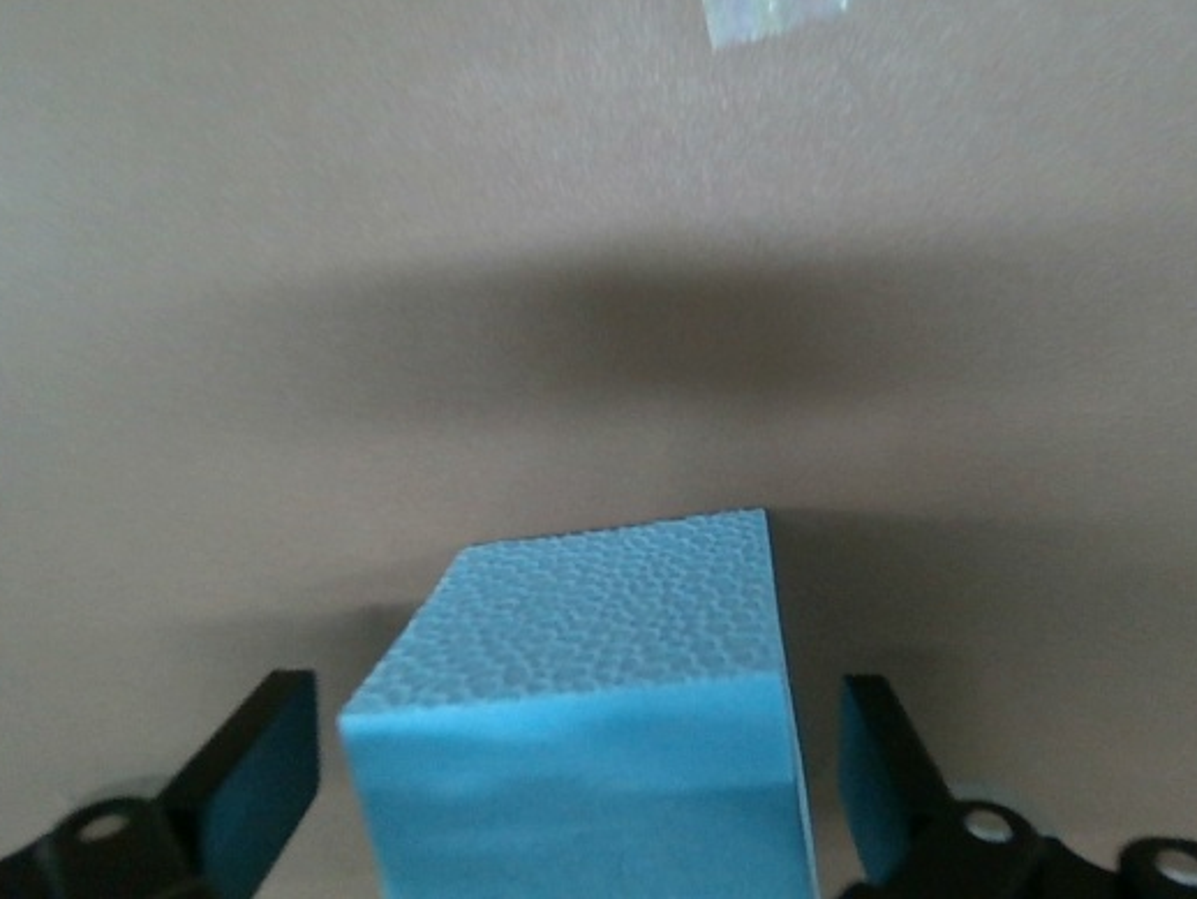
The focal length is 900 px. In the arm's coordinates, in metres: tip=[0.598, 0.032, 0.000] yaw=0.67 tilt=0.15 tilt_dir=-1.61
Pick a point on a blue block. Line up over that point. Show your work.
Blue block: pixel (588, 717)
Going straight down, the gripper lands at: (581, 692)
Gap right in the image ≈ 0.010 m
Gap up in the image ≈ 0.025 m (as if seen from straight overhead; perspective puts the point's pixel below the landing spot)
Image right, in the arm's axes = (cos(yaw), sin(yaw)) = (cos(0.67), sin(0.67)) = (0.784, 0.621)
Image up, in the arm's axes = (-sin(yaw), cos(yaw)) = (-0.621, 0.784)
Move = gap right × image right + gap up × image up = 0.010 × (0.784, 0.621) + 0.025 × (-0.621, 0.784) = (-0.008, 0.026) m
Target = tip + move = (0.598, 0.032) + (-0.008, 0.026) = (0.590, 0.058) m
Distance to move = √((-0.008)² + 0.026²) = 0.027 m
Lined up before moving (within 0.02 m)? 0.027 ≥ 0.02, so no
